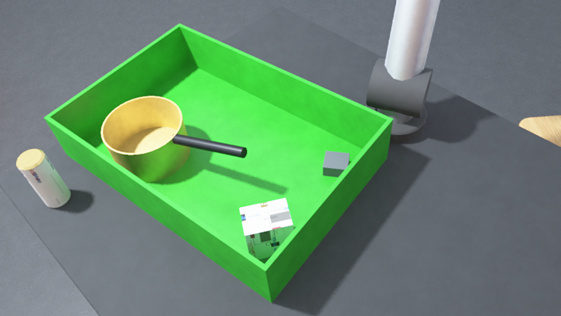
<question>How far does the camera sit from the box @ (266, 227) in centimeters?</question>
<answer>around 82 centimeters</answer>
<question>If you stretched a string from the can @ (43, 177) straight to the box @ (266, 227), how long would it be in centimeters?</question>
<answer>around 45 centimeters</answer>
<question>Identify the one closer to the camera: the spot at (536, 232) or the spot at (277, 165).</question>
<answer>the spot at (536, 232)</answer>
